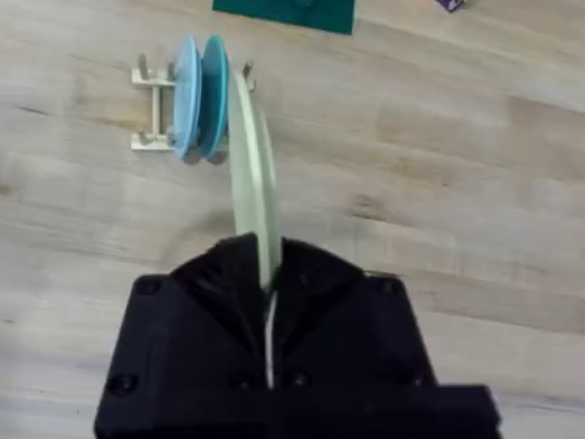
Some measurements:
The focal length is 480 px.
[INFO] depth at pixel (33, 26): 47.4 cm
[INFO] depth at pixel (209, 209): 50.8 cm
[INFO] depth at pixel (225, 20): 52.2 cm
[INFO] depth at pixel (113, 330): 47.9 cm
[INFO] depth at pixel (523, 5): 61.3 cm
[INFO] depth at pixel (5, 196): 46.0 cm
